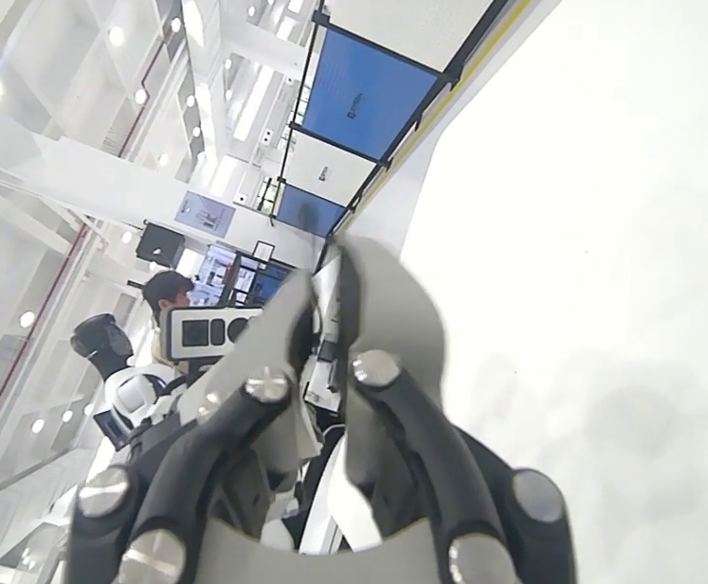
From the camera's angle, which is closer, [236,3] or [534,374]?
[534,374]

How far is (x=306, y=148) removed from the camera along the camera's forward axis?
4.161 meters

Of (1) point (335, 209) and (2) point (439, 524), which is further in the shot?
(1) point (335, 209)

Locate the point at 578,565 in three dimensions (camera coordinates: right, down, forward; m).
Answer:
(0.103, 0.124, 0.205)

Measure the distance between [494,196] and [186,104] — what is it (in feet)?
22.403

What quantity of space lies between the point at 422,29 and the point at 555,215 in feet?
9.491

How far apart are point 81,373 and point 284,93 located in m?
5.176

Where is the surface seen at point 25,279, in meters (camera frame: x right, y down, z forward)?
(-4.239, -0.180, 5.241)

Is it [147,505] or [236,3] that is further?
[236,3]

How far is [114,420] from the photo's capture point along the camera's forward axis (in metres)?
1.534

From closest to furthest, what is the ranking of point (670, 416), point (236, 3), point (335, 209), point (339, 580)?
point (339, 580)
point (670, 416)
point (335, 209)
point (236, 3)

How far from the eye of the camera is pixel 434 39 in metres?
2.724

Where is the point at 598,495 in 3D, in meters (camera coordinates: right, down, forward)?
(0.114, 0.094, 0.209)

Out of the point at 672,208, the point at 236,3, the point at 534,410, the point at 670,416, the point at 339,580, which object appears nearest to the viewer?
the point at 339,580

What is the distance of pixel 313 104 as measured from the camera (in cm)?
363.9

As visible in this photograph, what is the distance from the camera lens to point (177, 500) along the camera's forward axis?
0.070 metres

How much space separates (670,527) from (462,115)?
560 millimetres

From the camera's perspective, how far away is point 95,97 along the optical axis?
5.066 metres

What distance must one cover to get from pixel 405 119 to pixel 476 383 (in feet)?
11.610

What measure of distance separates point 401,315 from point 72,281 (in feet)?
21.727

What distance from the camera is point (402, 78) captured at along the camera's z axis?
3.102 m

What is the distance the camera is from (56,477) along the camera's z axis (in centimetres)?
611.8

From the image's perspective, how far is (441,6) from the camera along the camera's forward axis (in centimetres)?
249.8
